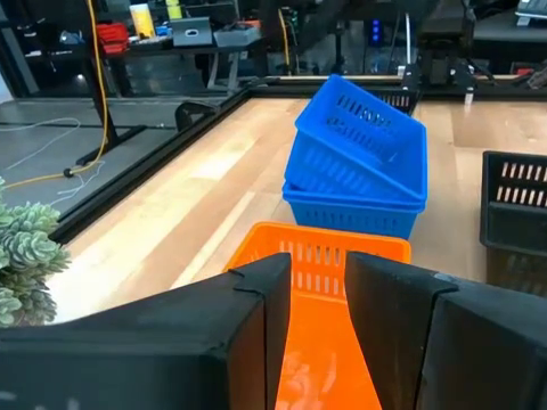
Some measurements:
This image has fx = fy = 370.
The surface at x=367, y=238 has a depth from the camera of 28.2 cm.
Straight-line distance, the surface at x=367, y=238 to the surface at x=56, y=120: 399.6 cm.
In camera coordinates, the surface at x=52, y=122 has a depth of 354.3 cm.
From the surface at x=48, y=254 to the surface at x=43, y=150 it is 323.9 cm.
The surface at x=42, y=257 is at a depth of 22.1 cm.
